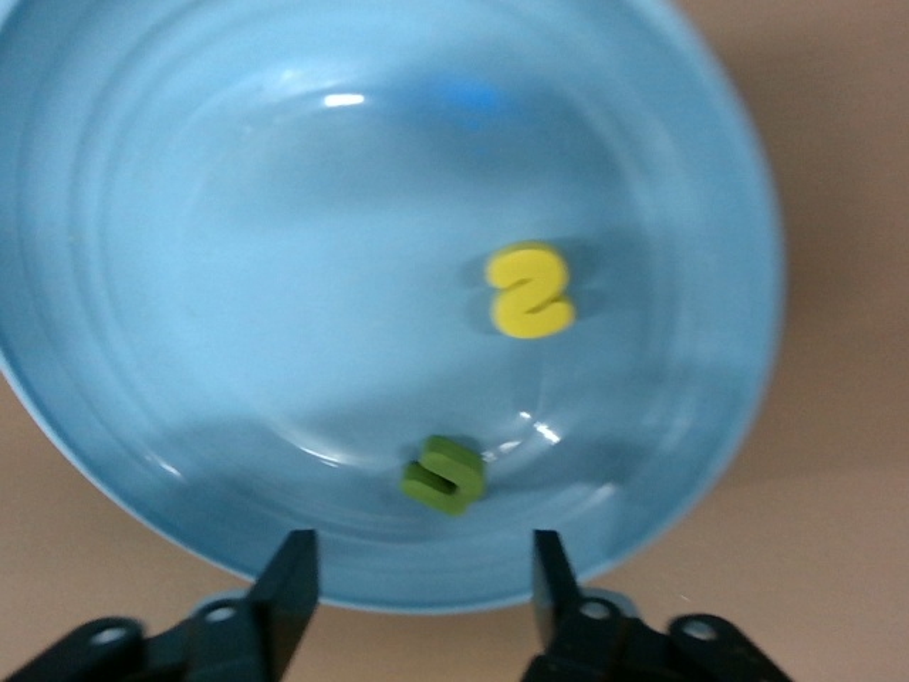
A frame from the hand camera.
Swinging the camera left or right: which one points it more away from the blue plate at (x=171, y=284)?
1) left 2) right
=> 2
Which direction, right or left, would a camera pan that heads toward the blue plate at (x=171, y=284)?
1) left 2) right
=> 1
